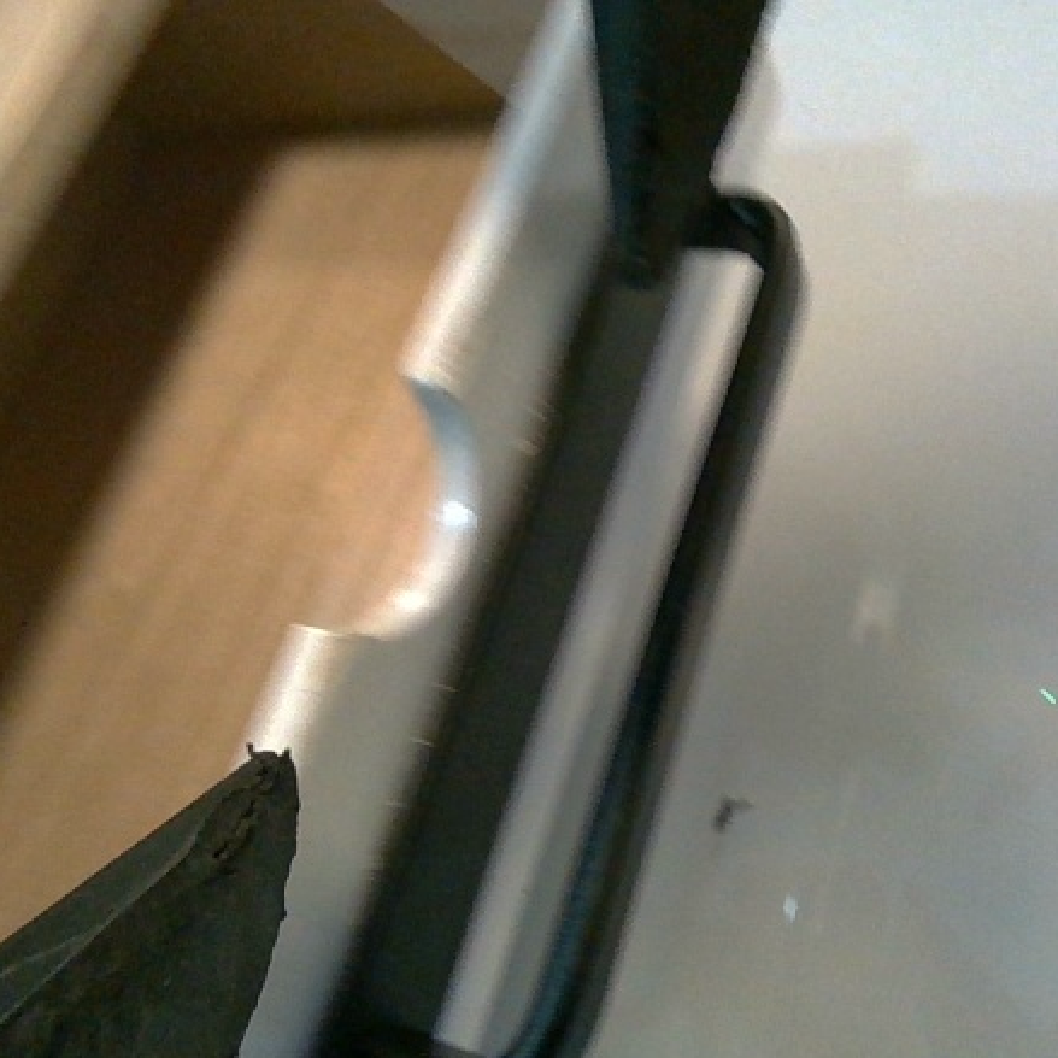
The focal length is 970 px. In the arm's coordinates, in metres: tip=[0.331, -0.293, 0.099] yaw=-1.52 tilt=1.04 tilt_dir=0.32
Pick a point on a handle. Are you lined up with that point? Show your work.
Handle: at (666, 700)
Spot straight below the gripper: (923, 966)
Offset right in the image ≈ -0.012 m
Offset up in the image ≈ 0.022 m
Image right, in the arm's axes = (cos(yaw), sin(yaw)) = (cos(-1.52), sin(-1.52)) = (0.051, -0.999)
Image up, in the arm's axes = (-sin(yaw), cos(yaw)) = (0.999, 0.051)
Move = offset right × image right + offset up × image up = -0.012 × (0.051, -0.999) + 0.022 × (0.999, 0.051) = (0.021, 0.013) m
Goal = tip + move = (0.331, -0.293) + (0.021, 0.013) = (0.352, -0.280) m
Length of the move = √(0.021² + 0.013²) = 0.025 m
Lined up (within 0.02 m)? 0.025 ≥ 0.02, so no
